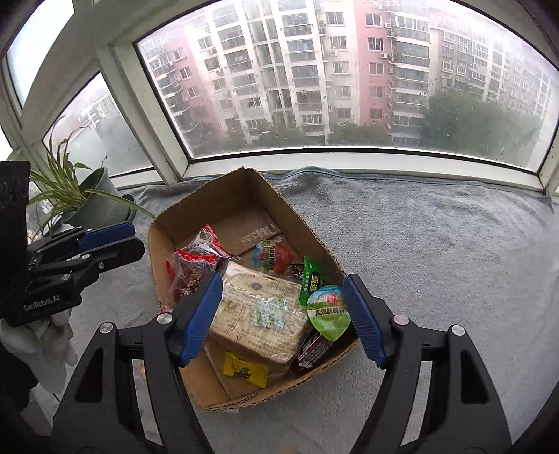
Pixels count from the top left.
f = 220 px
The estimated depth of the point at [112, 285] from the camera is 28.7 cm.
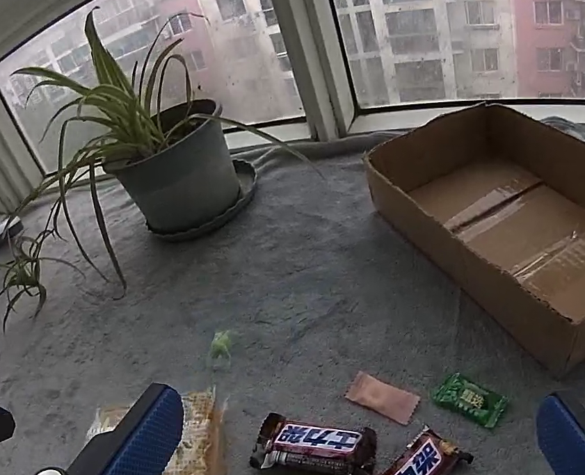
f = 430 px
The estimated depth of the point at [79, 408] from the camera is 34.5 cm.
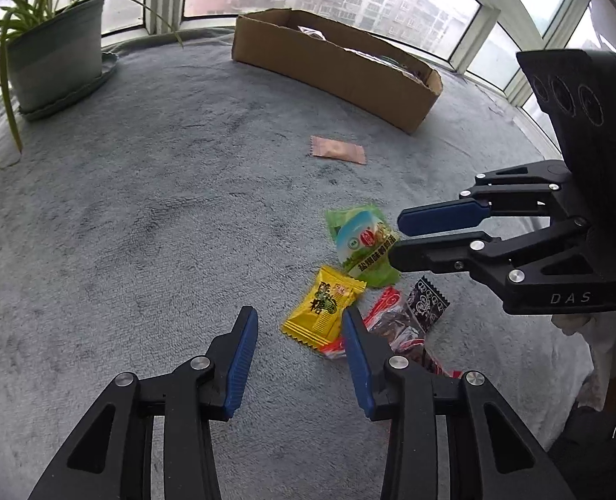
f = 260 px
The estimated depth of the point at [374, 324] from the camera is 12.9 cm.
